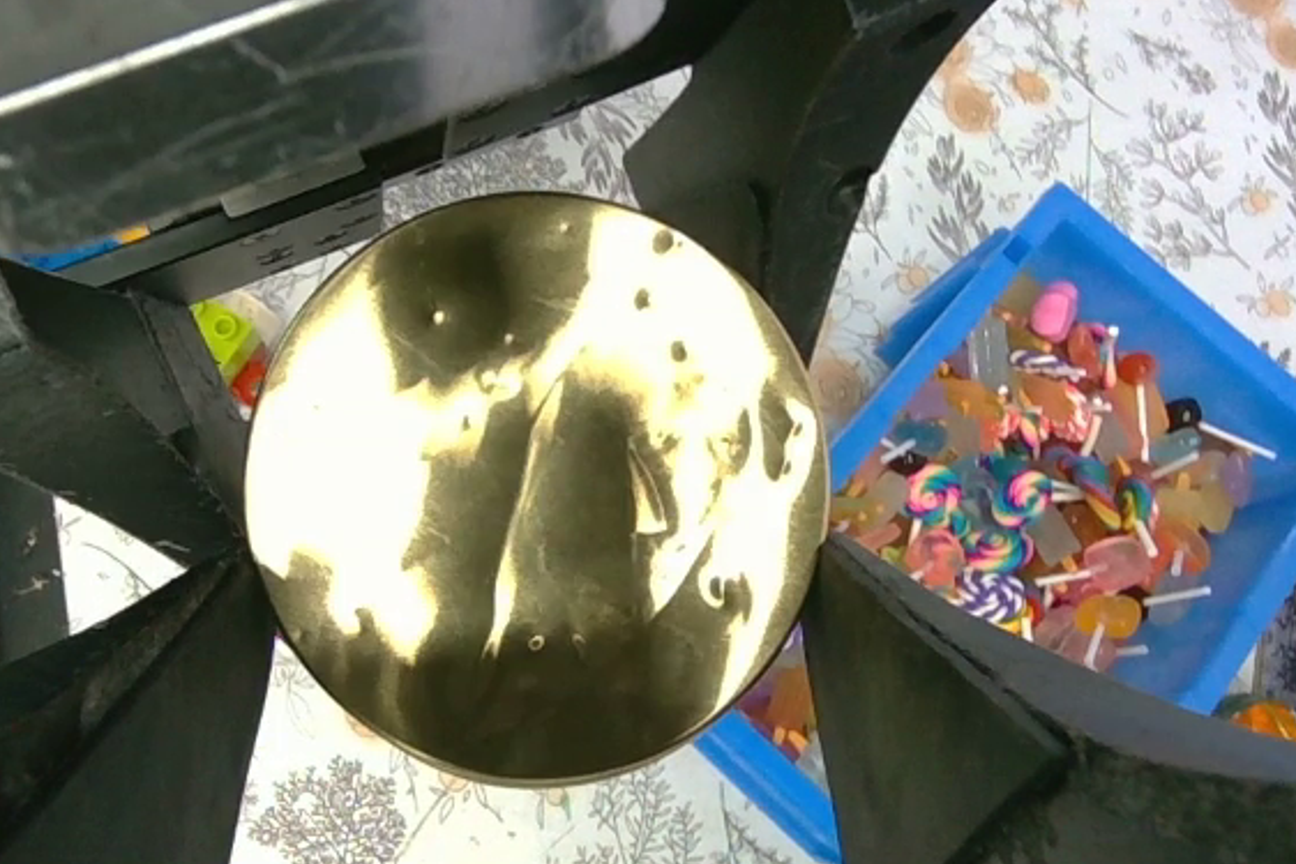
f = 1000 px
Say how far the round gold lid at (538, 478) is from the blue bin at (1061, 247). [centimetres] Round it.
33 cm
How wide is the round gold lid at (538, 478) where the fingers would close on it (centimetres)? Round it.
8 cm
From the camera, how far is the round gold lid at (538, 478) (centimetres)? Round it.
14 cm
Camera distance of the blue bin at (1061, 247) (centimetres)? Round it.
38 cm
